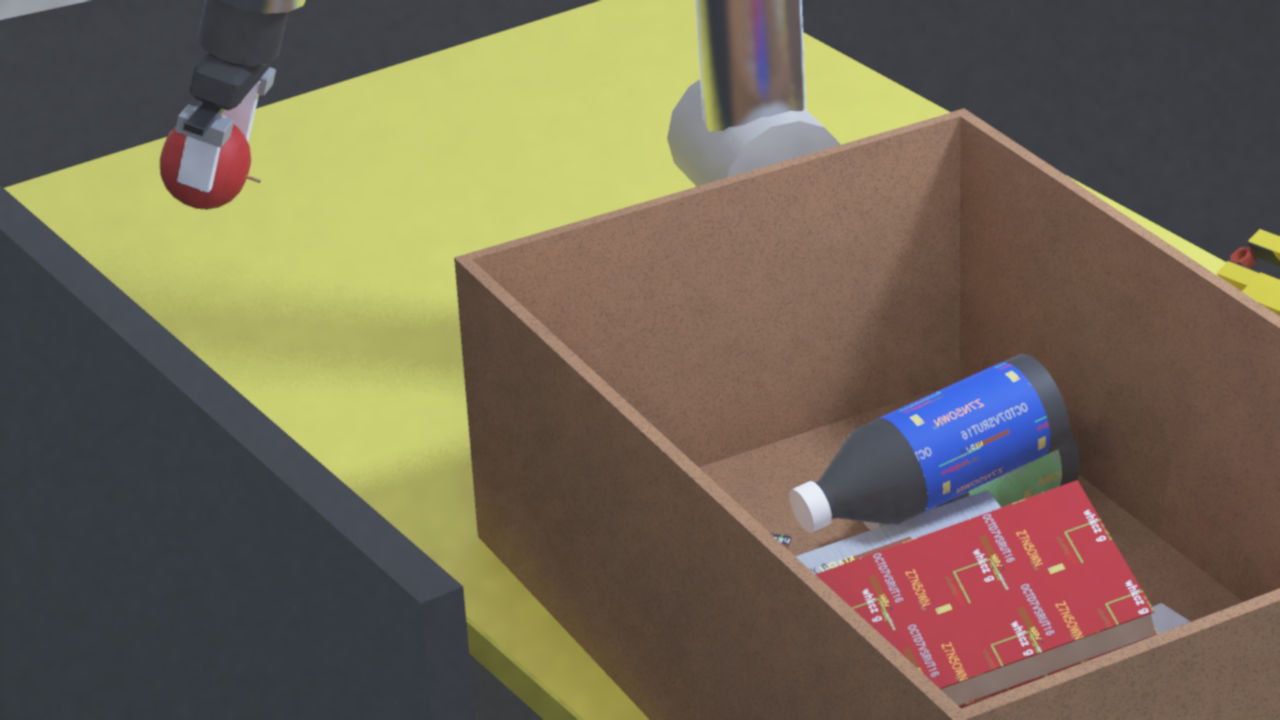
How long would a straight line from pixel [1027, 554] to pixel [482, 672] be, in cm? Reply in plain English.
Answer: Approximately 170 cm.
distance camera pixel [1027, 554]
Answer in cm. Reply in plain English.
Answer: 197 cm or so.
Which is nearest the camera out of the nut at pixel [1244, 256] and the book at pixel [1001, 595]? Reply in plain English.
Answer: Going with the book.
